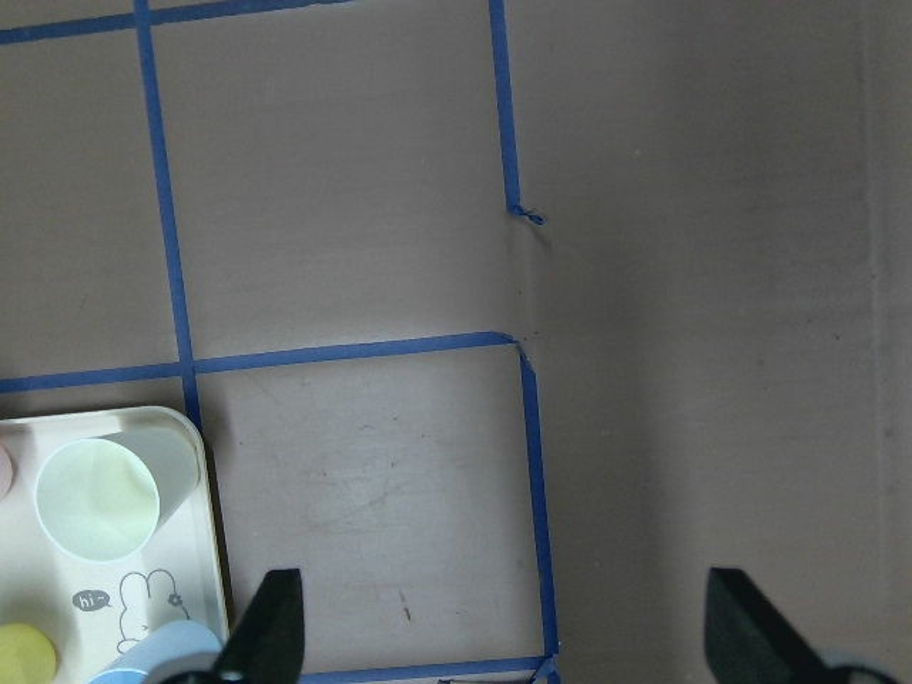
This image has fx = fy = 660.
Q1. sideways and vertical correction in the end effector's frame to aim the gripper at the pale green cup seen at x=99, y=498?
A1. 26.7cm left, 8.4cm down

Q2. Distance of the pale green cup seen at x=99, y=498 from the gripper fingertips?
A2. 40.5cm

